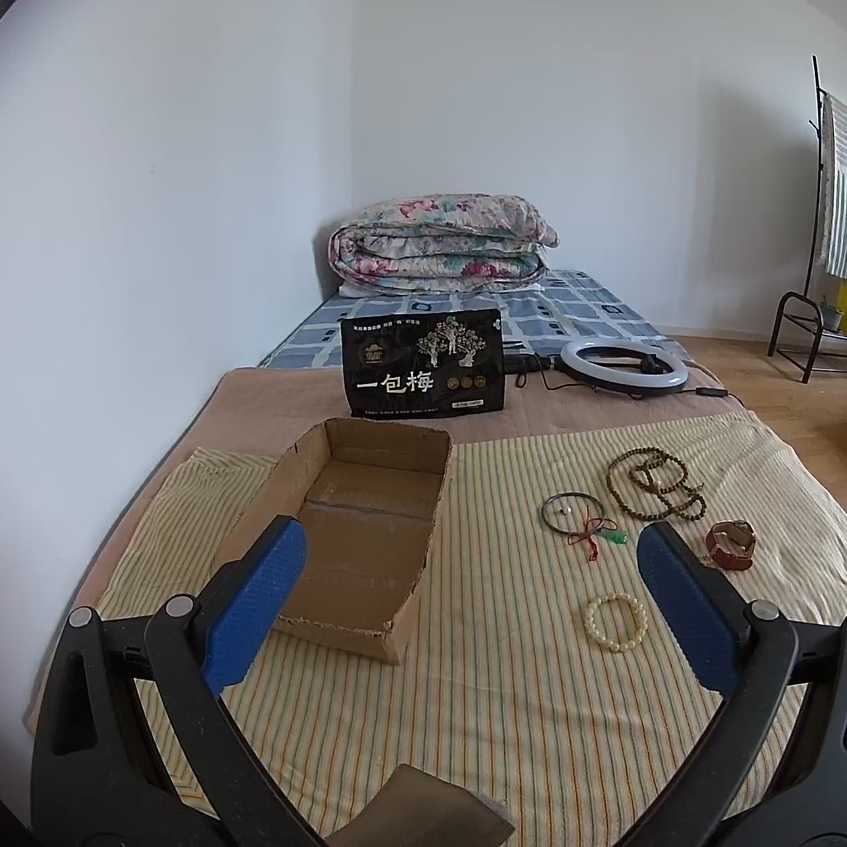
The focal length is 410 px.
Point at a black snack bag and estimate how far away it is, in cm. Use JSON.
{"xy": [406, 364], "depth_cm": 58.2}
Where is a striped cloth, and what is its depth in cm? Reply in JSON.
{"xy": [504, 703], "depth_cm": 24.6}
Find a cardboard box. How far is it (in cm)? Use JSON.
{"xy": [362, 486], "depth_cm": 45.2}
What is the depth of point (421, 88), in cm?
131.6
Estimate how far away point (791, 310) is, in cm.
163.3
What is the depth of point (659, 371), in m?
0.701
